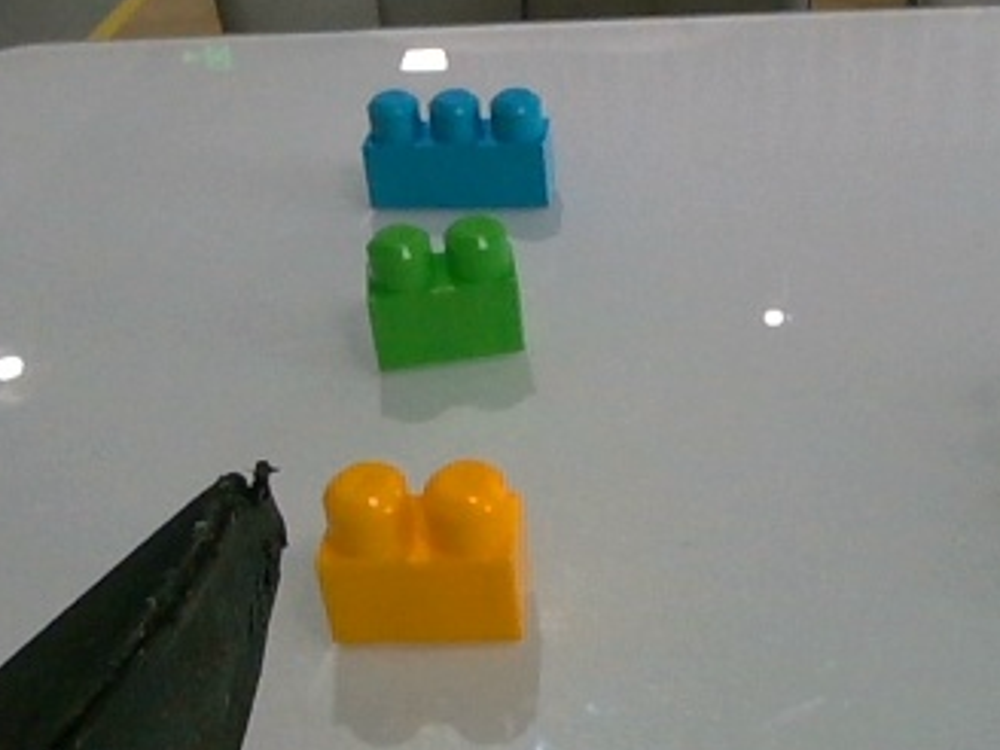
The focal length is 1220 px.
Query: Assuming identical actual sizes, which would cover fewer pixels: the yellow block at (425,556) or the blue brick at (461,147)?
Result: the blue brick
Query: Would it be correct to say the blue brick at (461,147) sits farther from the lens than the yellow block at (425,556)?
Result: yes
